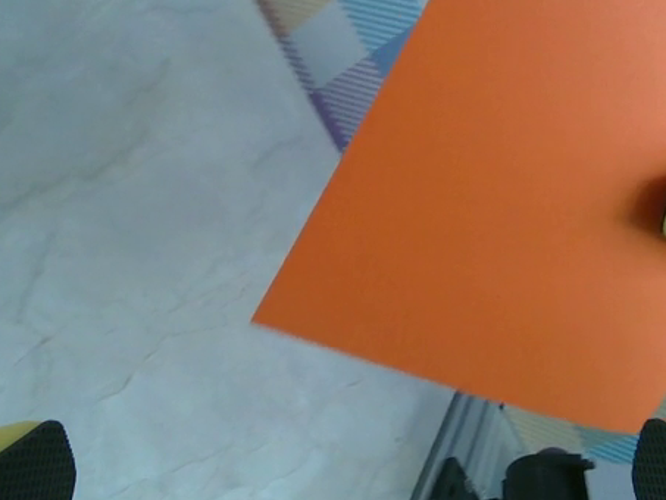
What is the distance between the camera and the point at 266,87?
65.3 cm

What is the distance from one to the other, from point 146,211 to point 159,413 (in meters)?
0.146

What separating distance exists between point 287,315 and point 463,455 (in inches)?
21.04

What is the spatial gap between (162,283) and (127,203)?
62 mm

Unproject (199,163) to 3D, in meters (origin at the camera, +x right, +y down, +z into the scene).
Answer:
(-0.114, -0.074, 0.494)

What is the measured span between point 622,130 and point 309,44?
0.685 metres

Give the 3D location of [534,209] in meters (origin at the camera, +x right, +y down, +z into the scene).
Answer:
(0.064, -0.013, 0.182)

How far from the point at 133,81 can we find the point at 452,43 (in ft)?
1.235

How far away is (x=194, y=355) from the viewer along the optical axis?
0.400 meters

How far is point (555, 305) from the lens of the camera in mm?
201

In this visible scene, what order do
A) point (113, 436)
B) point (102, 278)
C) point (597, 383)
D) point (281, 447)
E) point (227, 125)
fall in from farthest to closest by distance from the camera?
point (227, 125) > point (281, 447) > point (102, 278) > point (113, 436) > point (597, 383)

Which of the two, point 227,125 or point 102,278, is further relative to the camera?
point 227,125

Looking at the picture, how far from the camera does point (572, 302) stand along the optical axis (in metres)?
0.202

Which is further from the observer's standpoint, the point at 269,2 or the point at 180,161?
the point at 269,2

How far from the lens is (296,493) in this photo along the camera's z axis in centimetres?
42.3

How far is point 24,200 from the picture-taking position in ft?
1.122

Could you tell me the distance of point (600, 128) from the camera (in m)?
0.174

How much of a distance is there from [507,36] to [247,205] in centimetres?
38.9

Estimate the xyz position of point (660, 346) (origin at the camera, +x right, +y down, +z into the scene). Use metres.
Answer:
(0.127, 0.037, 0.221)

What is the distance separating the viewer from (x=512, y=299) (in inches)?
7.75

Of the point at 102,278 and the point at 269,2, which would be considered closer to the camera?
the point at 102,278

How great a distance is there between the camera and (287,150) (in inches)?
24.76

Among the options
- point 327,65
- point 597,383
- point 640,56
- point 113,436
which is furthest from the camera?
point 327,65
